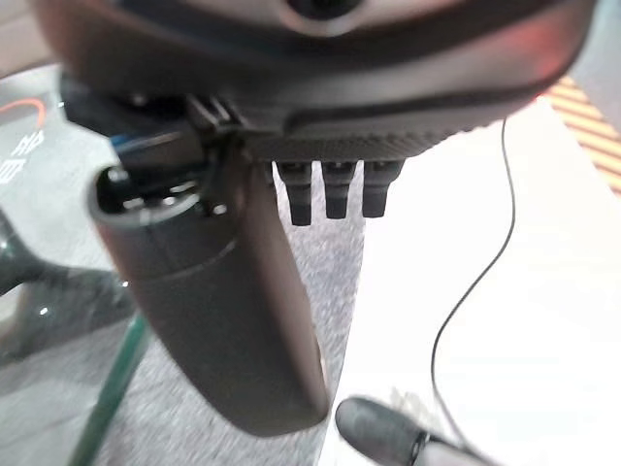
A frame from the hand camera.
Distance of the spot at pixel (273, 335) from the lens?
8.1 cm

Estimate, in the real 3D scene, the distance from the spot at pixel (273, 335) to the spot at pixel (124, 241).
4.3 cm

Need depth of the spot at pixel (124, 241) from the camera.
6.2 cm

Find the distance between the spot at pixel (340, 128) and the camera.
5.4 cm

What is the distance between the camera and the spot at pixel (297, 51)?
4.3 cm

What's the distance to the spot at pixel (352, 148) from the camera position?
7.0 cm

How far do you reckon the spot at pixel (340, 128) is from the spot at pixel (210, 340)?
6.0 cm

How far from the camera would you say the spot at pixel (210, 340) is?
7.7 cm

